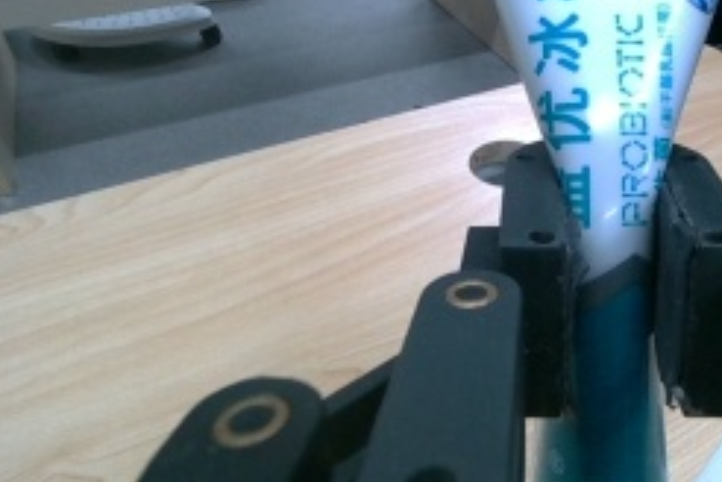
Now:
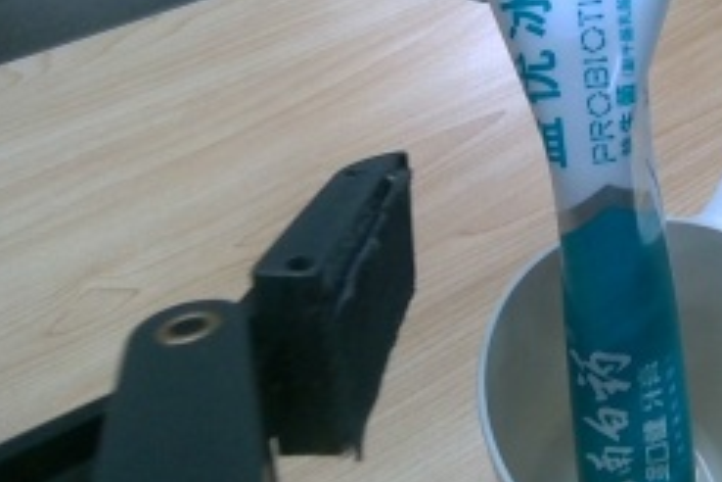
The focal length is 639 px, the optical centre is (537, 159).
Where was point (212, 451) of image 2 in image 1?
on the gripper
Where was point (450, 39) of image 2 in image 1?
[459, 223]
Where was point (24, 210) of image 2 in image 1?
[11, 372]
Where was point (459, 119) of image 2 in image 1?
hidden
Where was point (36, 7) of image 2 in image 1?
[82, 105]
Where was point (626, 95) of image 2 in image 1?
moved
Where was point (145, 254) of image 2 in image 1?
[120, 436]
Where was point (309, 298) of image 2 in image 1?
on the gripper
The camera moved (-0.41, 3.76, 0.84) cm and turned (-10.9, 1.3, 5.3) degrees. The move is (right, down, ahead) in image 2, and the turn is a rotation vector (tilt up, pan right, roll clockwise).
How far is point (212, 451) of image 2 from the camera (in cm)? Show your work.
Same point in image 1: it moves with the camera, so can't triangulate
Depth by eye ≈ 4.9 cm
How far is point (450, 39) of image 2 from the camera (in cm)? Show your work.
Same point in image 1: (459, 223)
Lens distortion: small
Corrected for the turn = (459, 223) rotated by (10.9, -1.3, -5.3) degrees = (445, 109)
Disparity in y = 109 − 39 = 70 px
Pixels from centre = 109 − 159 = -50 px
Depth = (focal length × move down − pixels from centre × move ahead) ÷ disparity = (639 × 3.76 − (-50) × 0.84) ÷ 70 = (2402.64 − (-42)) ÷ 70 = 2444.64 ÷ 70 = 34.9 cm
